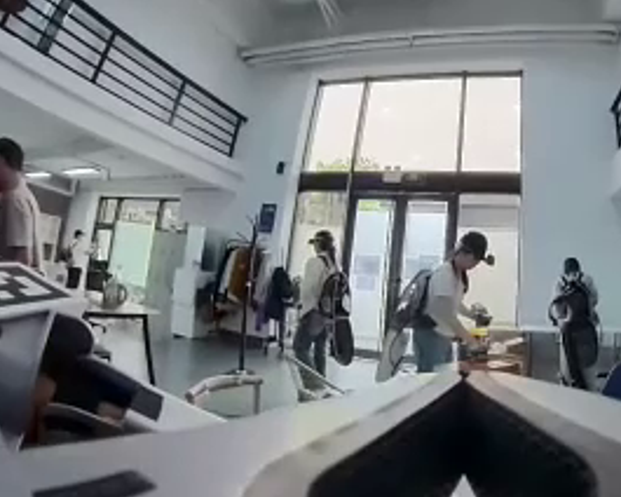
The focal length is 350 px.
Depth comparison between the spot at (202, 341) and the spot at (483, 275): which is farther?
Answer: spot at (202, 341)
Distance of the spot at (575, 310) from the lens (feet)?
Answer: 4.6
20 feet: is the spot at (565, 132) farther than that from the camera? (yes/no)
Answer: No
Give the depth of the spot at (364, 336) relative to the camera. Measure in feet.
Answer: 16.4
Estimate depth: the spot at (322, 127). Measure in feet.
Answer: 19.0
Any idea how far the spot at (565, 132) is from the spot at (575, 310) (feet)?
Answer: 11.1
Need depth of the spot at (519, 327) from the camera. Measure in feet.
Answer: 11.6
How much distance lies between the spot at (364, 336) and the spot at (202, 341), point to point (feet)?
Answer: 7.9
